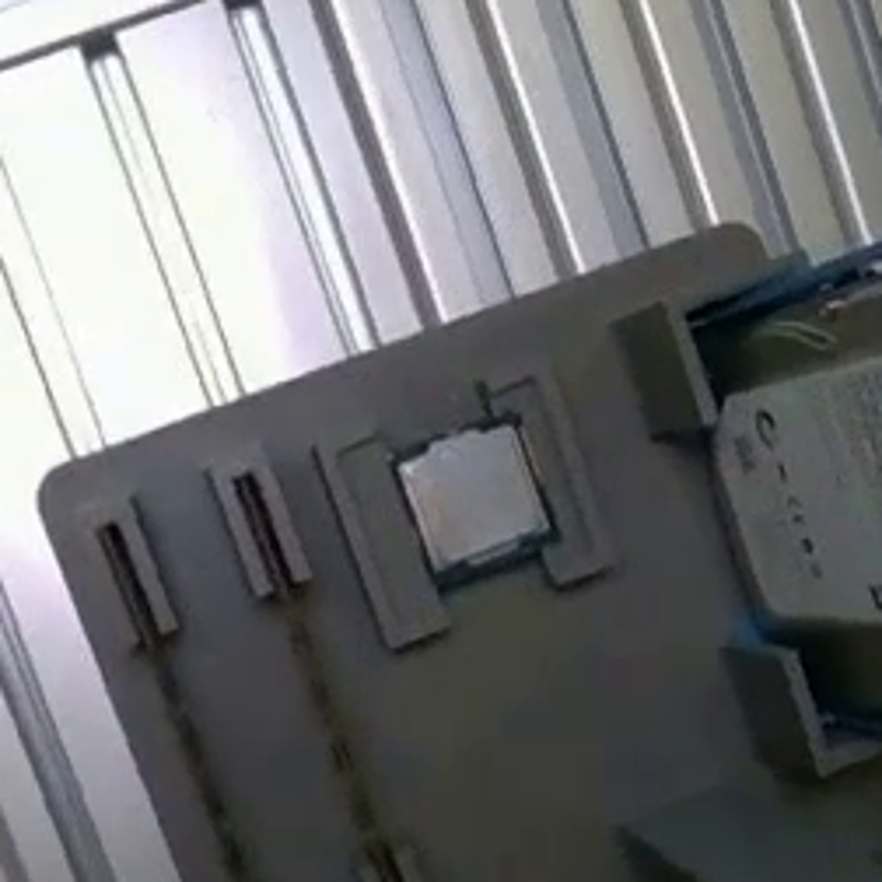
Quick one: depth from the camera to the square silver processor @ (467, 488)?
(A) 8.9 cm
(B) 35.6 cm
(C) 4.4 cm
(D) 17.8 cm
(B) 35.6 cm
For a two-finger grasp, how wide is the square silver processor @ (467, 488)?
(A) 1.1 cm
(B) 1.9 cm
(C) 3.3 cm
(C) 3.3 cm
